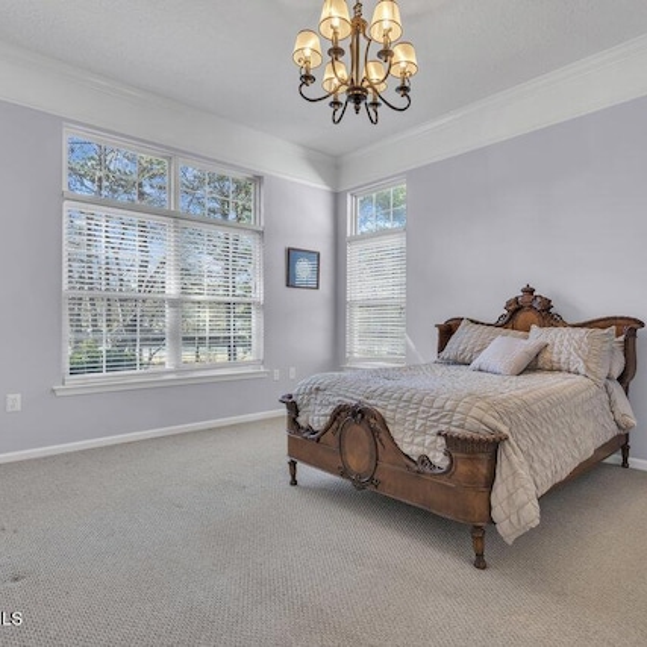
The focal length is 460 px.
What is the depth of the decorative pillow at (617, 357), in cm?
307.0
